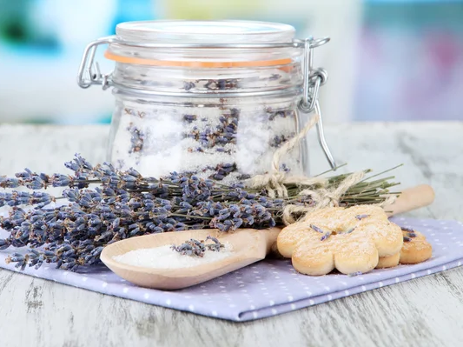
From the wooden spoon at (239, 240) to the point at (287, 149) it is 71 mm.
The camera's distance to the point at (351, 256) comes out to 509 mm.
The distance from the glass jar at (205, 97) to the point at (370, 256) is 123 mm.
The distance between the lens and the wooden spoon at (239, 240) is 531 mm.
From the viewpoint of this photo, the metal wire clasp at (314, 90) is 611 mm away.
